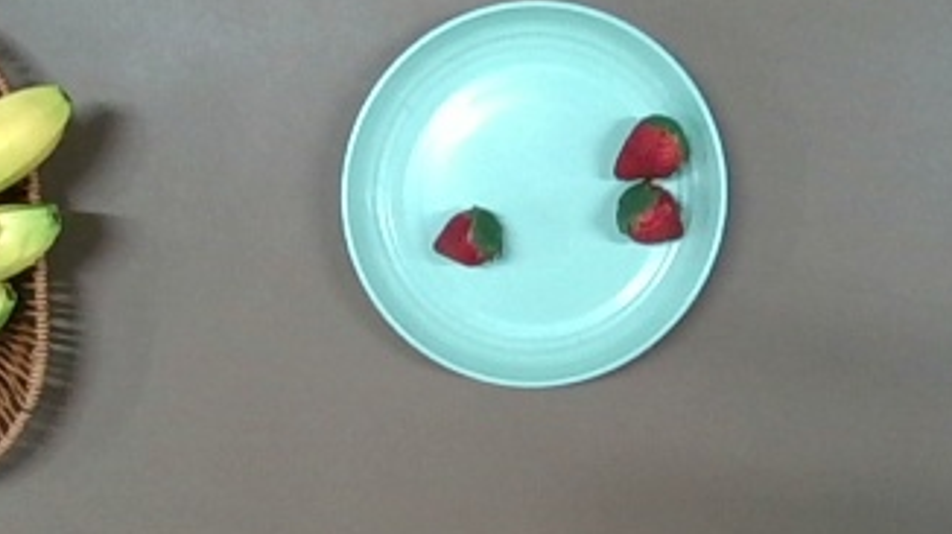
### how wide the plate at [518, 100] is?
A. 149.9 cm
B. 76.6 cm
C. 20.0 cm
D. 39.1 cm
C.

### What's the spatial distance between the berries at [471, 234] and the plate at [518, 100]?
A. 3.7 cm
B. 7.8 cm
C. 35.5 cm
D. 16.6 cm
B.

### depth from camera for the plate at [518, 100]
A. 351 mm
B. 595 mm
B.

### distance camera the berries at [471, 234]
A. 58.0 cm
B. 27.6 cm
A.

